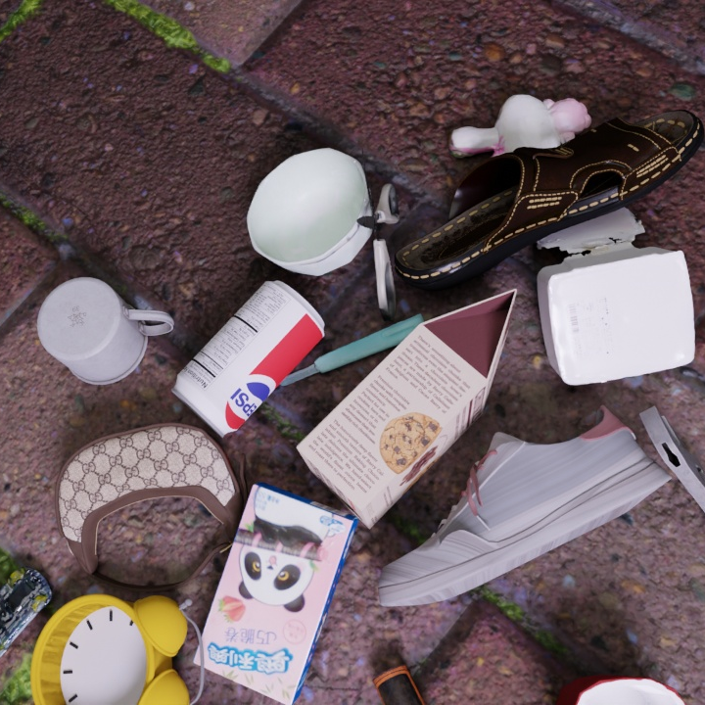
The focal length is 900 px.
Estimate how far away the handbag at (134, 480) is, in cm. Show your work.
Edges: (54, 505), (242, 505)
Actual size across the view ≈ 16.1 cm
Size in pixels = 242 - 54 = 188 px
Depth = focal length × actual size / size in pixels = 900 × 16.1 / 188 = 77.1 cm
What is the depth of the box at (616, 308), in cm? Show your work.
Edges: (618, 209), (618, 380)
Actual size across the view ≈ 14.3 cm
Size in pixels = 380 - 209 = 171 px
Depth = focal length × actual size / size in pixels = 900 × 14.3 / 171 = 75.3 cm
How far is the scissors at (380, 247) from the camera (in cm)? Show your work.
Edges: (388, 182), (384, 319)
Actual size across the view ≈ 11.8 cm
Size in pixels = √((388 - 384)² + (319 - 182)²) = 137 px
Depth = focal length × actual size / size in pixels = 900 × 11.8 / 137 = 77.5 cm
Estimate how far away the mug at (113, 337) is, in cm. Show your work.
Edges: (41, 305), (144, 356)
Actual size across the view ≈ 10.5 cm
Size in pixels = √((144 - 41)² + (356 - 305)²) = 115 px
Depth = focal length × actual size / size in pixels = 900 × 10.5 / 115 = 82.2 cm
